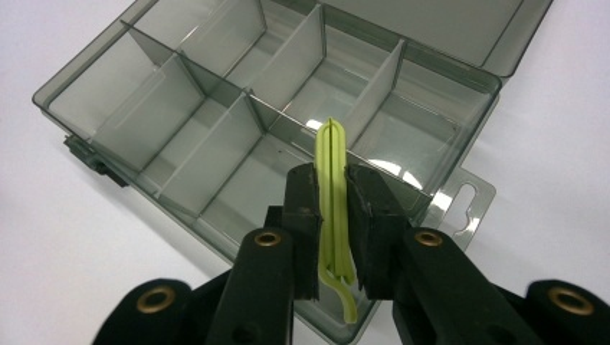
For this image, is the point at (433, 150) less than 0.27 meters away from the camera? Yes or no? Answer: Yes.
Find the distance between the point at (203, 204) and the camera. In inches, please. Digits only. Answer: 6.6
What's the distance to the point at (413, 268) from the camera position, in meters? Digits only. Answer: 0.061
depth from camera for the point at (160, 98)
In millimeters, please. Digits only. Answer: 168
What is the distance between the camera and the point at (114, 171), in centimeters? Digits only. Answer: 15.0
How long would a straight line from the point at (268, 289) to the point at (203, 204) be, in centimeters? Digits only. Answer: 12.5
